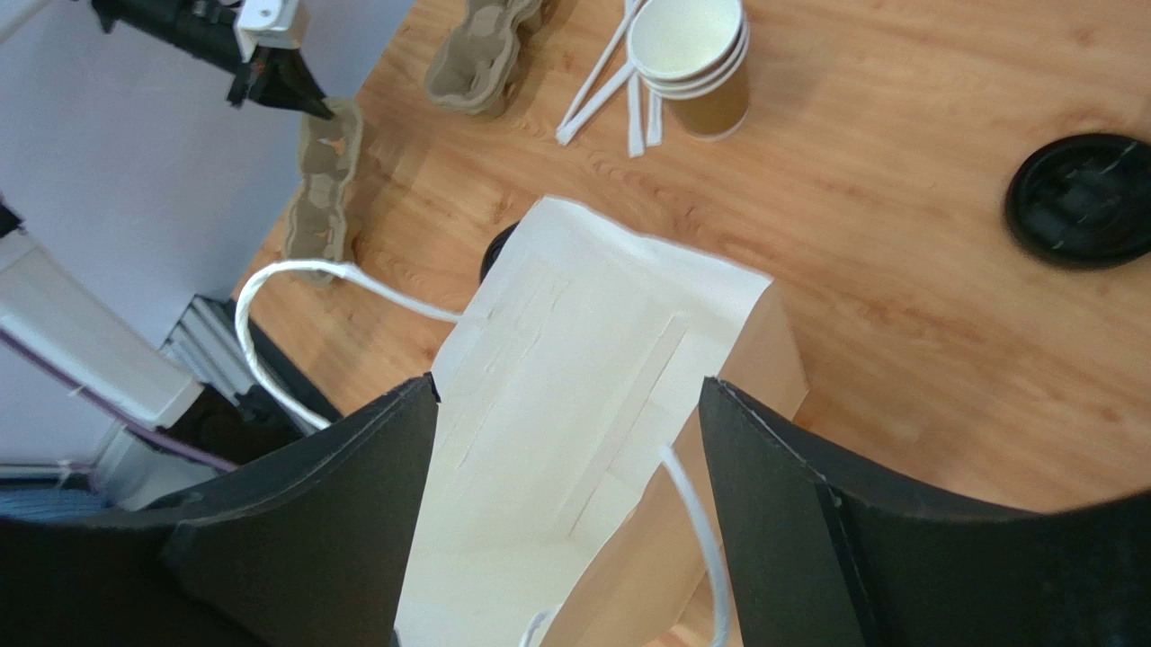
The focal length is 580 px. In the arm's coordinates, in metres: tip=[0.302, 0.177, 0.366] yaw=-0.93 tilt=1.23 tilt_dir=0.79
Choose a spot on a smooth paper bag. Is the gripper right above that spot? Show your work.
Smooth paper bag: at (594, 311)
Where the gripper would land: (740, 471)
Offset right in the picture: about -0.058 m
Offset up in the picture: about 0.087 m
Picture right, in the arm's axes = (cos(yaw), sin(yaw)) = (cos(-0.93), sin(-0.93)) = (0.598, -0.802)
Picture up, in the arm's axes = (-sin(yaw), cos(yaw)) = (0.802, 0.598)
Move = offset right * picture right + offset up * picture up = -0.058 * (0.598, -0.802) + 0.087 * (0.802, 0.598) = (0.035, 0.099) m
New position = tip + move = (0.302, 0.177) + (0.035, 0.099) = (0.337, 0.276) m
Distance to move = sqrt(0.035^2 + 0.099^2) = 0.105 m
Lined up (within 0.02 m)? 0.105 >= 0.02, so no
